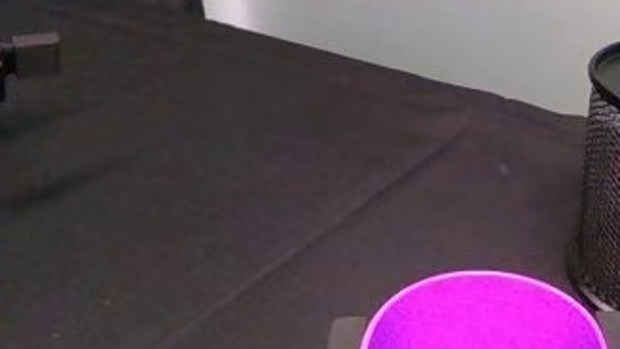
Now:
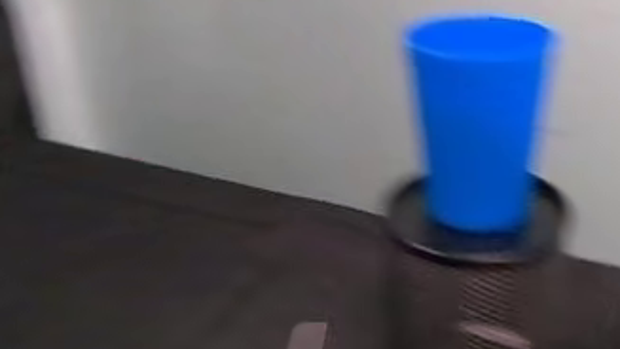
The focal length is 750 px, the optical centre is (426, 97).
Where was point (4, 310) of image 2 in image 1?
[183, 160]
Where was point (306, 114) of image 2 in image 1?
[465, 25]
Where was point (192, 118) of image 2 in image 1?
[350, 25]
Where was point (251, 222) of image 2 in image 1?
[420, 106]
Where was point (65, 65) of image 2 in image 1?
out of view
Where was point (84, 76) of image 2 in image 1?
out of view
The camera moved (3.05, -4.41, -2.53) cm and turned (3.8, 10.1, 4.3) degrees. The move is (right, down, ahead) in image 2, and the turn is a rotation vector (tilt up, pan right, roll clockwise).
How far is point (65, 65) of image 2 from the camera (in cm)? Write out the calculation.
Same point in image 1: out of view, so can't triangulate
Estimated depth ~ 101.8 cm
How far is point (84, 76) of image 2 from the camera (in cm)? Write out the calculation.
Same point in image 1: out of view, so can't triangulate
Estimated depth ~ 101.1 cm
